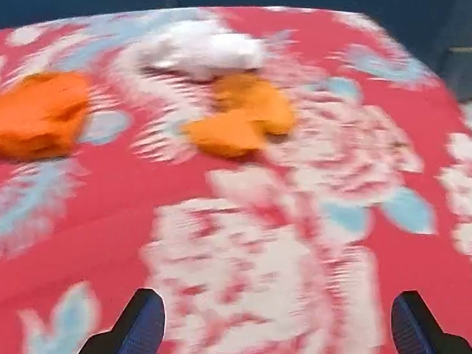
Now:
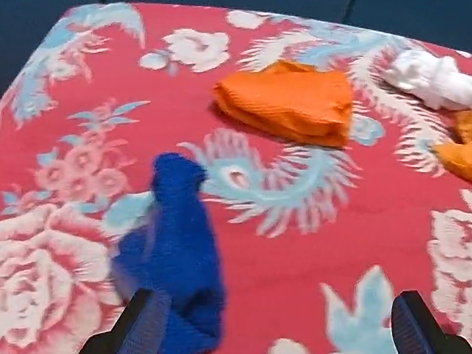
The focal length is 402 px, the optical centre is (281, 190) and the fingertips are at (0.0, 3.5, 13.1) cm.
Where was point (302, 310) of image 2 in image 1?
[3, 338]
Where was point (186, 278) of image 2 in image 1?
out of view
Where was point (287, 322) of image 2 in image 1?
out of view
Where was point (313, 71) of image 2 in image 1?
[56, 77]
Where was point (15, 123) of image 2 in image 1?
out of view
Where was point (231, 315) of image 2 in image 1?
out of view
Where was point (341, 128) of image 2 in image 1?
[57, 136]
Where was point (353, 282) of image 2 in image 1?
[52, 304]
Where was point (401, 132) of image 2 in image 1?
[148, 119]
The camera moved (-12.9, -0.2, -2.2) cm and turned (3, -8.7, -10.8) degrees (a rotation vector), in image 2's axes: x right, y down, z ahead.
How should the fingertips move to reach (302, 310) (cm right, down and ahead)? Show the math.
In image 1: (3, 338)
Lens distortion: too large to triangulate
Depth by eye ≈ 18.4 cm
Right of the camera = (x - centre x) · depth / focal length = (302 - 281) · 18.4 / 402 = 1.0 cm
Down from the camera = (y - centre y) · depth / focal length = (310 - 190) · 18.4 / 402 = 5.5 cm
From the fingertips = (right, down, depth) - fingertips = (1.0, 5.5, 18.4) - (0.0, 3.5, 13.1) = (1.0, 2.0, 5.3) cm
Between the fingers? no
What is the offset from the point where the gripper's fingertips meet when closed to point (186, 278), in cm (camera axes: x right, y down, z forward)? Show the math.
In image 1: out of view, so can't triangulate
Depth by eye ≈ 14.5 cm
Right of the camera ≈ -3.6 cm
Down from the camera ≈ 3.3 cm
From the fingertips = (right, down, depth) - fingertips = (-3.6, 3.3, 14.5) - (0.0, 3.5, 13.1) = (-3.6, -0.2, 1.4) cm
Between the fingers? maybe
